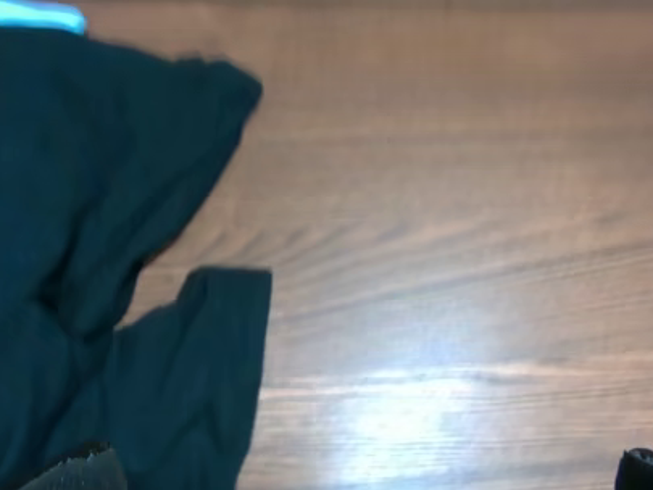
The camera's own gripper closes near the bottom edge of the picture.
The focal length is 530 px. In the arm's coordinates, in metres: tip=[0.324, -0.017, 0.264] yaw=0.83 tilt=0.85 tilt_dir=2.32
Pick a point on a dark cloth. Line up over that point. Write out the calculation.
Dark cloth: pixel (42, 141)
Going straight down, the gripper lands at: (327, 489)
Error right in the image ≈ -0.228 m
Error up in the image ≈ 0.244 m
Image right, in the arm's axes = (cos(yaw), sin(yaw)) = (cos(0.83), sin(0.83)) = (0.675, 0.738)
Image up, in the arm's axes = (-sin(yaw), cos(yaw)) = (-0.738, 0.675)
Move = error right * image right + error up * image up = -0.228 * (0.675, 0.738) + 0.244 * (-0.738, 0.675) = (-0.334, -0.004) m
Target = tip + move = (0.324, -0.017) + (-0.334, -0.004) = (-0.010, -0.021) m
Distance to move = sqrt((-0.334)^2 + (-0.004)^2) = 0.334 m
Lined up before moving (within 0.02 m)? 0.334 >= 0.02, so no
